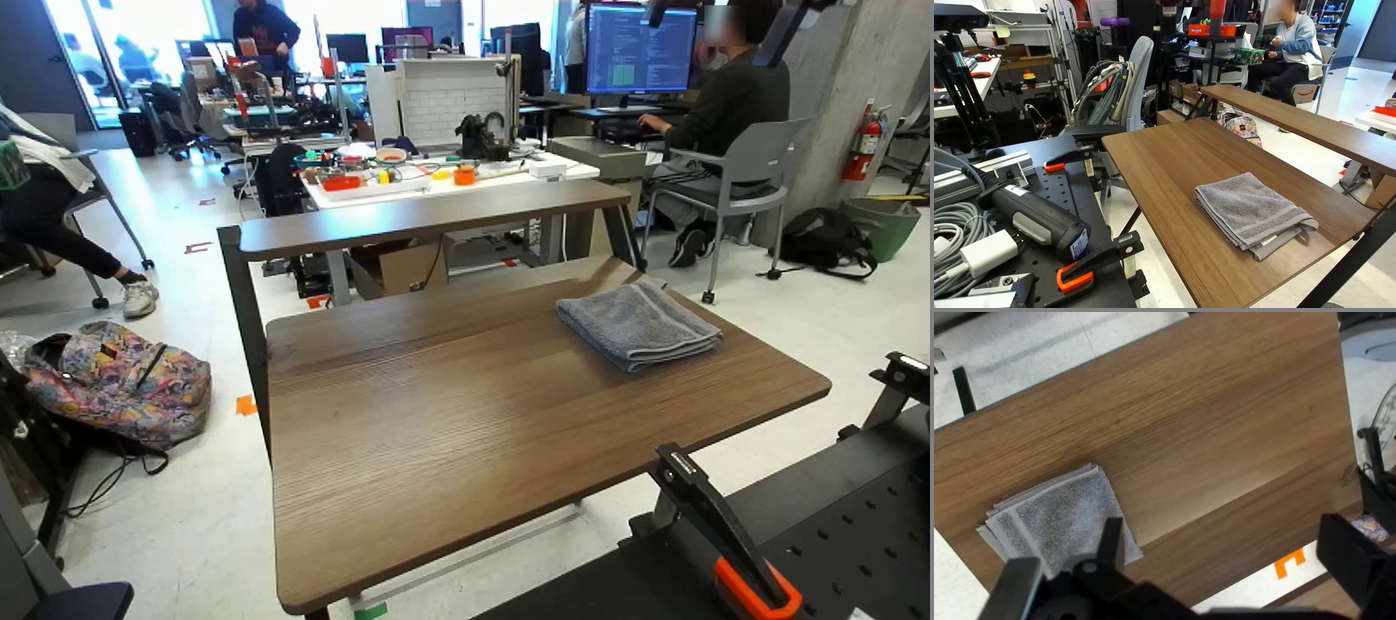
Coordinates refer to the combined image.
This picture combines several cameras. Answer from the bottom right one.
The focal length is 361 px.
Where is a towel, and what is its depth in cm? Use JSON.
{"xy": [1063, 516], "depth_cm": 48.6}
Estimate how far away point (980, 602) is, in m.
1.263
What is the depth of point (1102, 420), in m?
0.480
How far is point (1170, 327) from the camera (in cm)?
46.3
